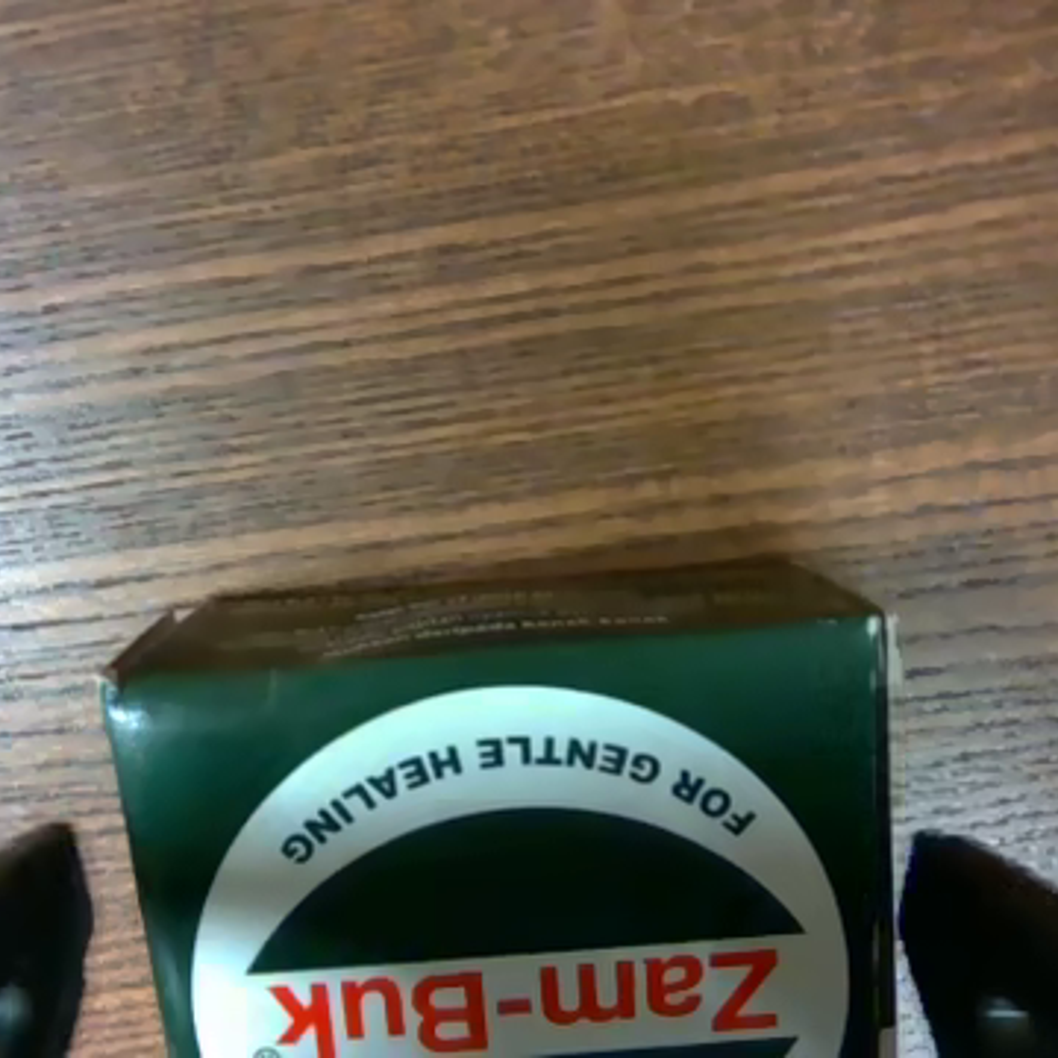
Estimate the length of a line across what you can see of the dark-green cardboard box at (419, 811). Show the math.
Real size ≈ 6.2 cm
Edge pixels: (124, 811), (886, 811)
Apparent size = 886 - 124 = 762 px
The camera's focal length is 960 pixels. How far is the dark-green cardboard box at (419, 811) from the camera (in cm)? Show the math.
Distance from the camera = focal length · real size / apparent size = 960 · 6.2 / 762 = 7.8 cm
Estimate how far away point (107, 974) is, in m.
0.11
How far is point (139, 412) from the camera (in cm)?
10.0
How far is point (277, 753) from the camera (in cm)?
7.5
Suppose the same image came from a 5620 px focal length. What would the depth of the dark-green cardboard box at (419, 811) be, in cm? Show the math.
Distance from the camera = focal length · real size / apparent size = 5620 · 6.2 / 762 = 45.7 cm
